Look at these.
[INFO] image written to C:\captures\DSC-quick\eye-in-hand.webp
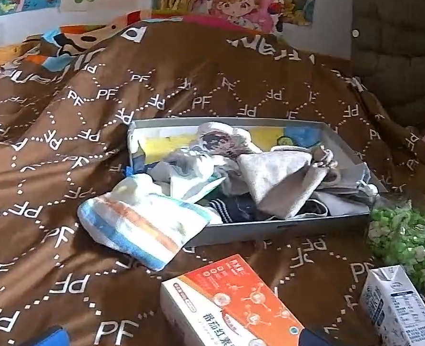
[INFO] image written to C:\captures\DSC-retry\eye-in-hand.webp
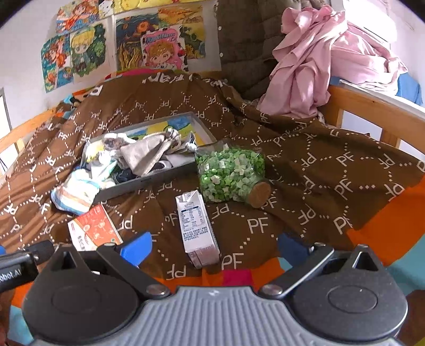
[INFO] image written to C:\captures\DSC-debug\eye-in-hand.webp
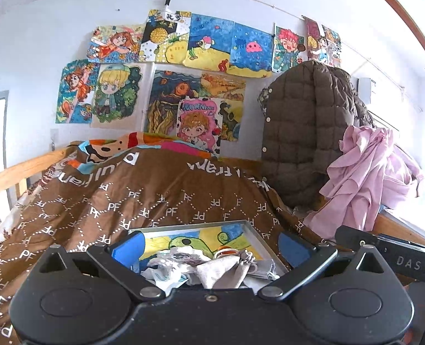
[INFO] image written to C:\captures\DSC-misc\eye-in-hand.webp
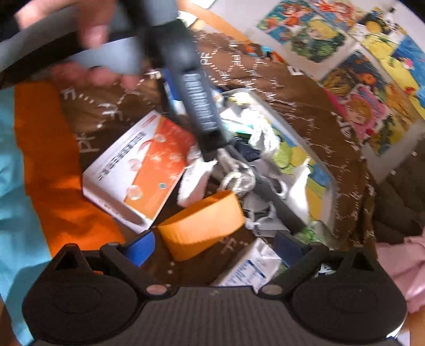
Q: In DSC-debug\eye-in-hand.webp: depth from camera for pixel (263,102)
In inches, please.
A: 38.1
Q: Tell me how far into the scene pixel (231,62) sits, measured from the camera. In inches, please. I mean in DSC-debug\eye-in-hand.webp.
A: 41.2
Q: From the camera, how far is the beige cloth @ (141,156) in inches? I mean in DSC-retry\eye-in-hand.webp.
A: 16.5
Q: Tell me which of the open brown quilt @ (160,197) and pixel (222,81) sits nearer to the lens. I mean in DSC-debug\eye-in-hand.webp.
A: open brown quilt @ (160,197)
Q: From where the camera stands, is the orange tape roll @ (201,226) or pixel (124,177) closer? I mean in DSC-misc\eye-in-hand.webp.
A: pixel (124,177)
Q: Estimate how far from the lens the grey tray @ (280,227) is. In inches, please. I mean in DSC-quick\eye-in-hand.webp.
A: 15.6
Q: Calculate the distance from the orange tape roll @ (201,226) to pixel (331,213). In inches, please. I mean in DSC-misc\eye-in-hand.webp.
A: 12.9
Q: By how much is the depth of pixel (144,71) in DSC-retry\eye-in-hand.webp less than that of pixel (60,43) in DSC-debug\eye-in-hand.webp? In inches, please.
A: 4.2
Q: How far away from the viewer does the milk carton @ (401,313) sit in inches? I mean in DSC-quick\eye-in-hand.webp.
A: 10.3
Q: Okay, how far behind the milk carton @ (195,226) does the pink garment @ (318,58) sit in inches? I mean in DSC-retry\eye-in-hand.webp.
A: 4.4
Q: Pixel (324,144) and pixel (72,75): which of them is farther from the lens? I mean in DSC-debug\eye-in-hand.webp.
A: pixel (72,75)
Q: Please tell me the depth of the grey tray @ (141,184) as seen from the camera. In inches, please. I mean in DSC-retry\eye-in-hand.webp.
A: 15.4
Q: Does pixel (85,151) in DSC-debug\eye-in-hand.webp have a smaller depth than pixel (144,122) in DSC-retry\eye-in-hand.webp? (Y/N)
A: N
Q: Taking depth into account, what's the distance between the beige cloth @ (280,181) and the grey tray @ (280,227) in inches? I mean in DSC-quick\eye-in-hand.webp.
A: 2.8
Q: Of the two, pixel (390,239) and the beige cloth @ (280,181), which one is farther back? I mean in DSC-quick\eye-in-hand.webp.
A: beige cloth @ (280,181)
